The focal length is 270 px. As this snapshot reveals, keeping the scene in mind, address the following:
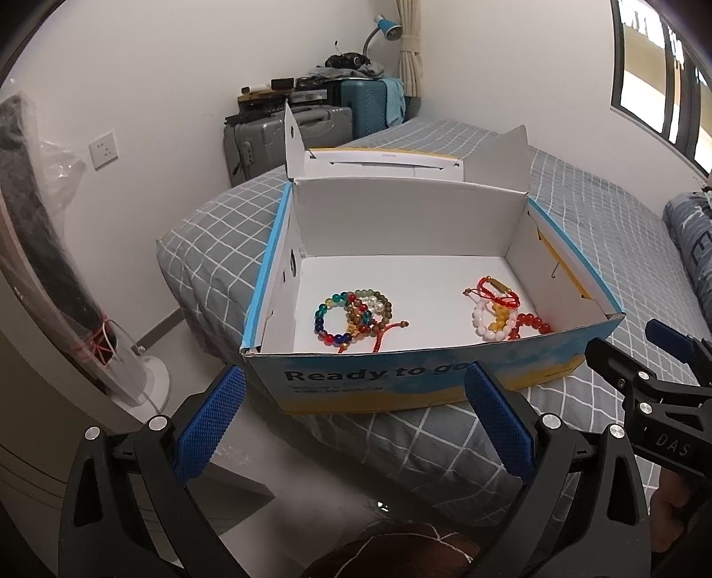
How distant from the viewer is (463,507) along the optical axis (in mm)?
249

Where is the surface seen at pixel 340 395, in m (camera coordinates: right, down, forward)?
(-0.010, 0.076, 0.192)

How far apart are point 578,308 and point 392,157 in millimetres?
443

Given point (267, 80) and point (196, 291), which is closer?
point (196, 291)

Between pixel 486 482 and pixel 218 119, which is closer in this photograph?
pixel 486 482

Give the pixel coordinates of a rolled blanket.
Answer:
(693, 240)

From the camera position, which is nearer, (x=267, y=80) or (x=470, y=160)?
(x=470, y=160)

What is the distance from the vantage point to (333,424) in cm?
29.6

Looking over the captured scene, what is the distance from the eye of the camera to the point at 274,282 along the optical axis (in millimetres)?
208

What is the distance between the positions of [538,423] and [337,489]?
73.1cm

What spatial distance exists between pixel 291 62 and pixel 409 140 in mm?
601

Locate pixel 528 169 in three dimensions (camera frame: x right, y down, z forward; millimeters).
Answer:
(256, -181, 313)

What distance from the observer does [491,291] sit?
0.346 m

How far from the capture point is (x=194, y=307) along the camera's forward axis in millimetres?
412

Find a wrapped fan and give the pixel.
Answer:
[58, 249]

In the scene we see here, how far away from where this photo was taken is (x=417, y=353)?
0.151 metres

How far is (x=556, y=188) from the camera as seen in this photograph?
0.745 meters

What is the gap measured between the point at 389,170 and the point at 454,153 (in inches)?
20.39

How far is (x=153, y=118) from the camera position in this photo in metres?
0.547
